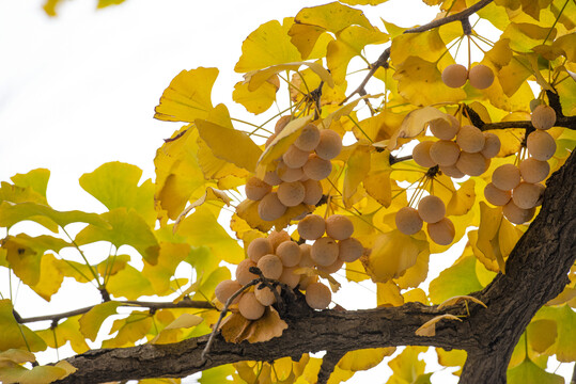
Query: Looking at this photo, what's the depth of the yellow ginkgo leaf at (187,96) (mm)?
Result: 767 mm.
Query: Looking at this photo, what's the depth of the ginkgo fruit cluster at (526,174) (mm)?
Result: 722 mm.
Query: Looking at this photo, what's the depth of the pale yellow fruit at (517,213) (mm)?
Result: 748 mm.
Query: Looking at this photo, what's the depth of the spot at pixel (289,280) (mm)?
Result: 771 mm.
Query: Looking at this photo, what's the depth of the spot at pixel (430,45) (mm)?
Result: 759 mm.
Query: Looking at this photo, what's the depth of the spot at pixel (18,266) (mm)?
Result: 898 mm.
Query: how far the yellow ginkgo leaf at (187,96) from the ginkgo fruit cluster at (526,174)
[mm]
Result: 283 mm.
Query: distance camera the spot at pixel (104,0)
[mm]
Result: 673 mm.
